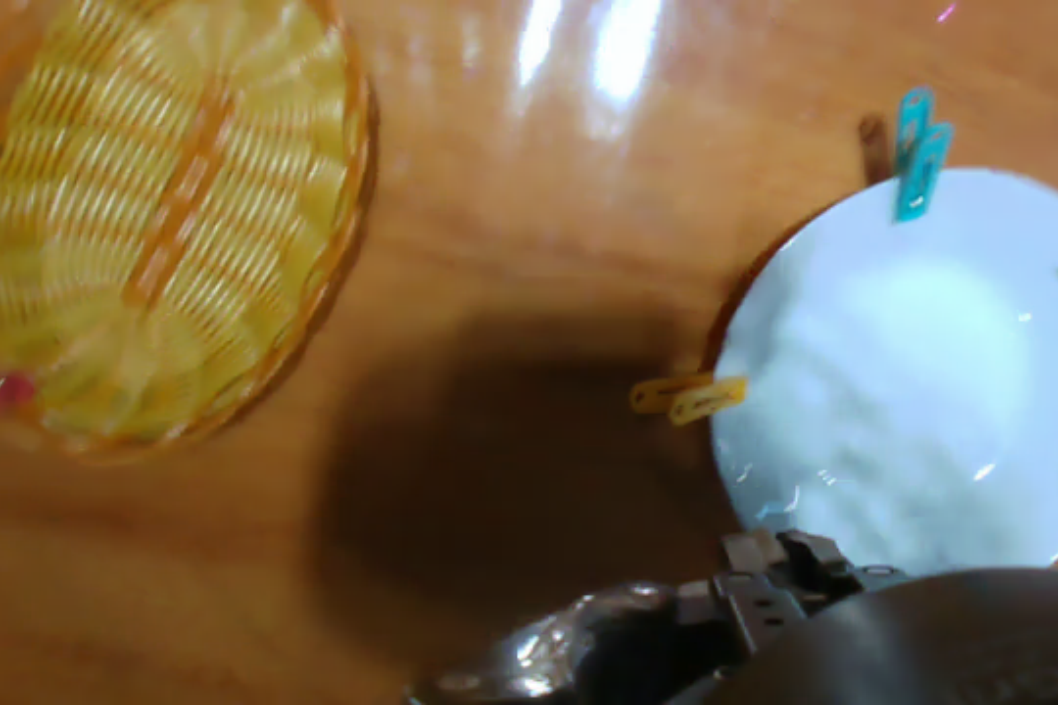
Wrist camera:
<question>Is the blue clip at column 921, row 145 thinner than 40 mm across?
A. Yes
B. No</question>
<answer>A.</answer>
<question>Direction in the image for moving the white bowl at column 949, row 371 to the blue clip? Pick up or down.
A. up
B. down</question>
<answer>A.</answer>
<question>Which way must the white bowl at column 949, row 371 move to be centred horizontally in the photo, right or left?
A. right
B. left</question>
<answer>B.</answer>
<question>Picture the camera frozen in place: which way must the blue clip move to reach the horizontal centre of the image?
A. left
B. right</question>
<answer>A.</answer>
